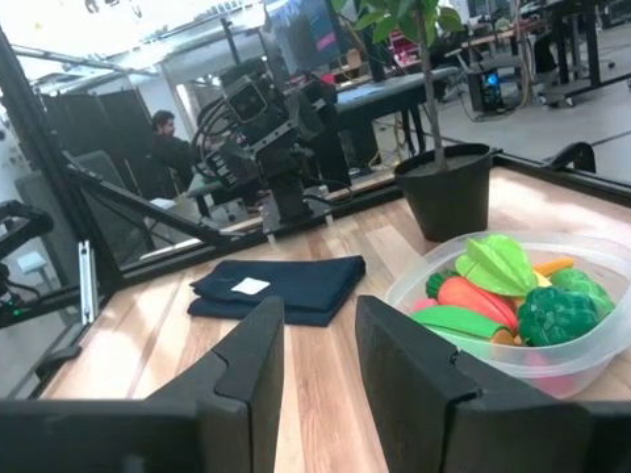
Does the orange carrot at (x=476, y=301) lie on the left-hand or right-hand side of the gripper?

right

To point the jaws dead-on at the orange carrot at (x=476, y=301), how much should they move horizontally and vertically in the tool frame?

14.7 cm right and 11.2 cm down

